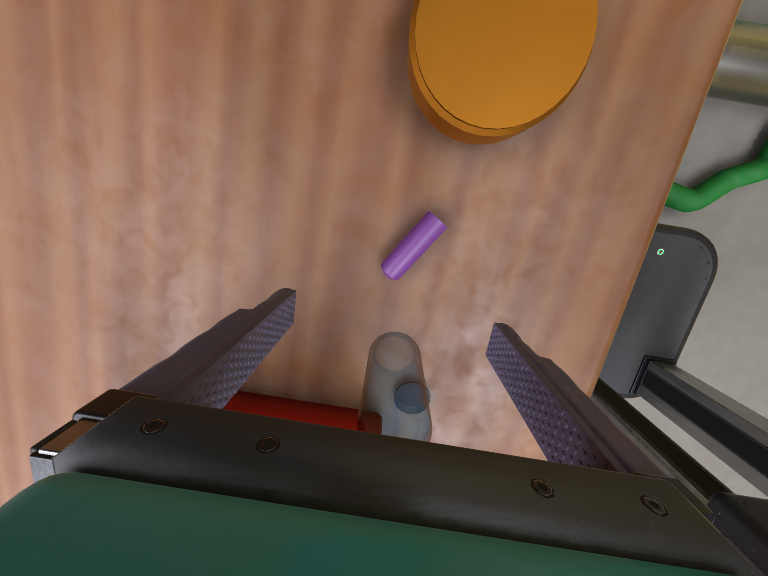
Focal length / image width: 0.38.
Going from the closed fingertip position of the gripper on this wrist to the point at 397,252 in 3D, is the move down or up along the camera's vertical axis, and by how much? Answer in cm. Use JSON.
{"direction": "up", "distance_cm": 5.9}

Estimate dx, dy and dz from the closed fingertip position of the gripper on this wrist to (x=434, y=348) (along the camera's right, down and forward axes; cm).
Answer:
(5.3, 4.8, 16.2)

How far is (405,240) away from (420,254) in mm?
21

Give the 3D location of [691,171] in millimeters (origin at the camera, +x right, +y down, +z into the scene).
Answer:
(1070, -405, 1096)

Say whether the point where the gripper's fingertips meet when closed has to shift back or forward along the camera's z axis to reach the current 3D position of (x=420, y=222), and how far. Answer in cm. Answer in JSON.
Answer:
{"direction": "forward", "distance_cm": 10.6}

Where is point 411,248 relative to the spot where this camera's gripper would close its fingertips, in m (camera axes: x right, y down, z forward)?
(0.022, -0.062, 0.106)

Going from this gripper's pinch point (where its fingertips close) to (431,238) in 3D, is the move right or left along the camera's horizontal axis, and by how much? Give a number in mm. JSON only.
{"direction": "right", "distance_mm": 41}

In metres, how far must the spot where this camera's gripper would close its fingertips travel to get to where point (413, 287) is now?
0.15

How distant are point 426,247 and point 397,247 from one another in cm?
2.9

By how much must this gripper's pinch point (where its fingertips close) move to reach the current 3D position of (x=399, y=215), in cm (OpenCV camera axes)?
(1.1, -9.9, 12.3)

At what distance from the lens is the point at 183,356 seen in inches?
4.36

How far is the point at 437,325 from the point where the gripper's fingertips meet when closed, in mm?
165

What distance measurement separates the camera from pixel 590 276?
34.0 centimetres

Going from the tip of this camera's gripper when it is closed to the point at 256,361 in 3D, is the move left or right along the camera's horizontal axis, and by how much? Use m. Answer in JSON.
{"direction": "left", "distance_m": 0.067}

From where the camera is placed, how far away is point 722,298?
120.9 centimetres

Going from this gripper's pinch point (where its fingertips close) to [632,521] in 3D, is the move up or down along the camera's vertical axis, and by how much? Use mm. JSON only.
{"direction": "down", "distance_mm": 23}

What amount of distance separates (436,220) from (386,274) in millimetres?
73

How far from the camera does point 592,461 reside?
0.328 ft

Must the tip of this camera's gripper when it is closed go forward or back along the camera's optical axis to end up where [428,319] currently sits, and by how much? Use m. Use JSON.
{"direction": "forward", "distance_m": 0.153}

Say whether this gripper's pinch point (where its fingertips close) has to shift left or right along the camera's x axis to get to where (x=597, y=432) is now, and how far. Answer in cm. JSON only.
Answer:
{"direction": "right", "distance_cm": 6.6}
